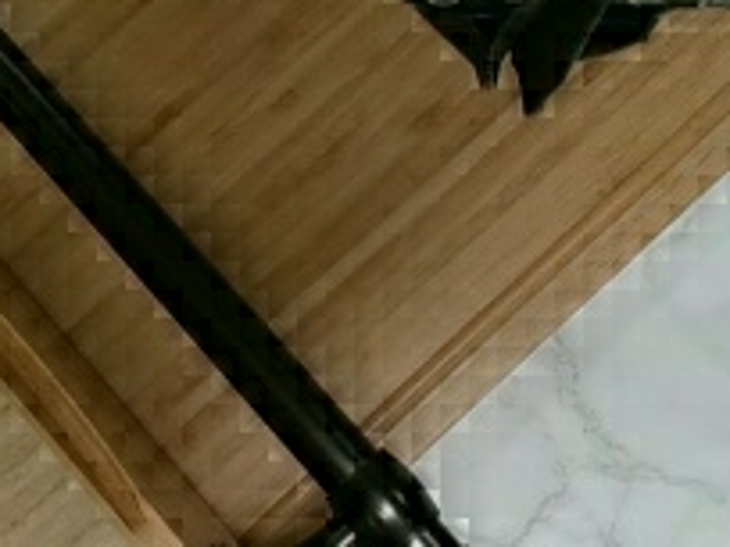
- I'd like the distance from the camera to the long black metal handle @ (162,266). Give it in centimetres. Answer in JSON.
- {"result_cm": 35.9}
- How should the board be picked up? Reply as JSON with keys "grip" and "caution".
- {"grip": "hold it firmly by opposite edges", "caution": "clear anything resting on it first and keep it level"}
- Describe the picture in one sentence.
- A long, dark bar crosses a wooden board with a groove along its edge, next to a pale, veined marble-like surface.
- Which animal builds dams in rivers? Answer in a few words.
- The beaver
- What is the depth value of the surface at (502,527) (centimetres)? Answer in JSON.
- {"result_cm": 43.2}
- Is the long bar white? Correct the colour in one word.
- Black
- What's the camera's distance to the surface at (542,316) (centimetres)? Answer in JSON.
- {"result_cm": 43.2}
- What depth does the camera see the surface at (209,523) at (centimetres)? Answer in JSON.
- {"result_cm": 38.4}
